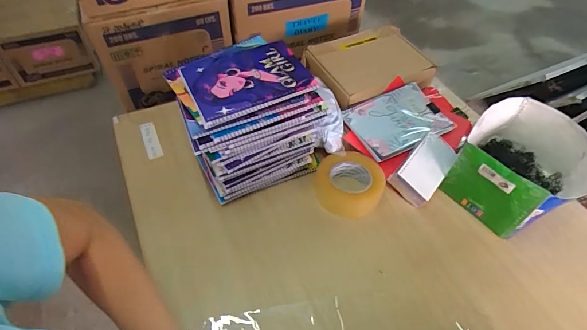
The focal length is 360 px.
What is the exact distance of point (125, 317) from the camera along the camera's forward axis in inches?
15.29

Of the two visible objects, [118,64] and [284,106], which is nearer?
[284,106]

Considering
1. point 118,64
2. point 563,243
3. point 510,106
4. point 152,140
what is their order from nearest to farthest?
1. point 563,243
2. point 510,106
3. point 152,140
4. point 118,64

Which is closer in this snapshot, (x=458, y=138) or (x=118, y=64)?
(x=458, y=138)

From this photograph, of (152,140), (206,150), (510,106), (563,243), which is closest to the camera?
(206,150)

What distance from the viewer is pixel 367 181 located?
28.97 inches

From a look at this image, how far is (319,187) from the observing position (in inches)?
28.43

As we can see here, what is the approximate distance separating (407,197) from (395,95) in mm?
288

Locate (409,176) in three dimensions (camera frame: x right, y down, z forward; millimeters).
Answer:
(232, 23, 713)

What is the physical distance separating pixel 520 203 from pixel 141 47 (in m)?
0.933

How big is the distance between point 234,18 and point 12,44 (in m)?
2.014

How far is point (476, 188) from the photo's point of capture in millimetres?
691

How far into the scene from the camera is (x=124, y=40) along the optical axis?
91.3 centimetres

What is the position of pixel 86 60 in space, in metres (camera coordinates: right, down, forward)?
(-1.410, -0.712, 2.427)

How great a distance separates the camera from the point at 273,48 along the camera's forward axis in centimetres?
66.0

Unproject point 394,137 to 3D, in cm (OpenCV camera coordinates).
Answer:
(22.6, -6.2, 79.8)

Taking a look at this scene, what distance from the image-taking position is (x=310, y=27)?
112.3cm

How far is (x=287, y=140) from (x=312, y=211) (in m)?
0.154

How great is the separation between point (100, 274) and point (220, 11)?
800 mm

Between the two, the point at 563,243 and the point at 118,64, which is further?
the point at 118,64

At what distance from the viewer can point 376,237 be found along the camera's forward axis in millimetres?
674

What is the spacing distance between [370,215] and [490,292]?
241 mm

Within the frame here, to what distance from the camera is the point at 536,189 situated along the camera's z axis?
1.943ft
